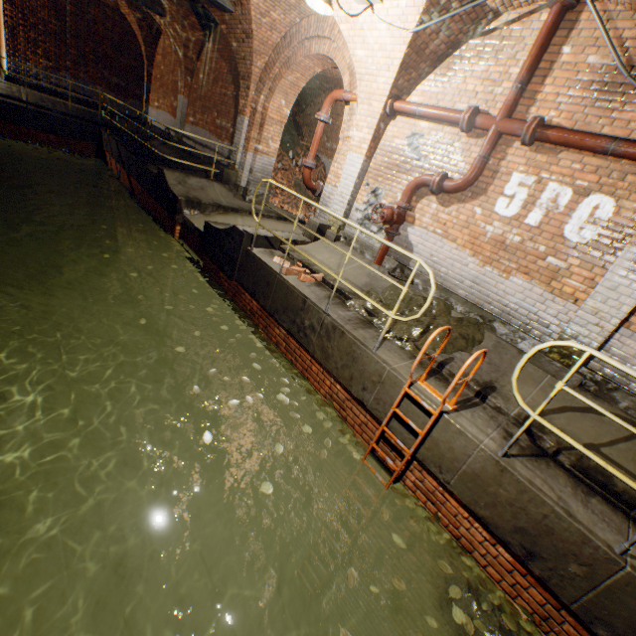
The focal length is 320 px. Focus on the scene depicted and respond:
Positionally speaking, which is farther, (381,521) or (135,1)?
(135,1)

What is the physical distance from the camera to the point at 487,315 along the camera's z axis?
5137mm

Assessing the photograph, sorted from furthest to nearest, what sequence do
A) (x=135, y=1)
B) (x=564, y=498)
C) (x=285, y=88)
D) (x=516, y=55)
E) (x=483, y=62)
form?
(x=135, y=1), (x=285, y=88), (x=483, y=62), (x=516, y=55), (x=564, y=498)

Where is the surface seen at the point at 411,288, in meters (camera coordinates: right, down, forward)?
(1.74, -0.54, 5.91)

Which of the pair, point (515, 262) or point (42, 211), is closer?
point (515, 262)

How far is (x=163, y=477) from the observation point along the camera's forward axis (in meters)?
6.76

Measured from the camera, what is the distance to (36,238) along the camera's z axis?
43.5 feet

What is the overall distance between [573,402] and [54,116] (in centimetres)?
1806

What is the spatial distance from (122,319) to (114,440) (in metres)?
4.64

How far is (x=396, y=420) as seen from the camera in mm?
3912

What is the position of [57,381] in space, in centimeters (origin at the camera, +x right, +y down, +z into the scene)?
(-677, 164, 825)

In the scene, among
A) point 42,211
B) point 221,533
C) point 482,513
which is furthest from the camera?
point 42,211

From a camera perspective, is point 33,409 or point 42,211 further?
point 42,211

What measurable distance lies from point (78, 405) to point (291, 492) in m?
5.83

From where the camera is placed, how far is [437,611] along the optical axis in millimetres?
3760

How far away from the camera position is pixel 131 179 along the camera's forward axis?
11.0m

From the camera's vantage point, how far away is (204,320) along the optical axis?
7715 millimetres

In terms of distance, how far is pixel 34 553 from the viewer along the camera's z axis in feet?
17.7

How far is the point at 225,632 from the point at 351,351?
4956 millimetres

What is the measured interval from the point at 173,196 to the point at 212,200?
3.42 feet

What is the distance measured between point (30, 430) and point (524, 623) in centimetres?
930

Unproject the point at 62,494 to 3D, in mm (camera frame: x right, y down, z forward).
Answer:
(-4941, 3406, 6141)

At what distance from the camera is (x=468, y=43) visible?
515 centimetres
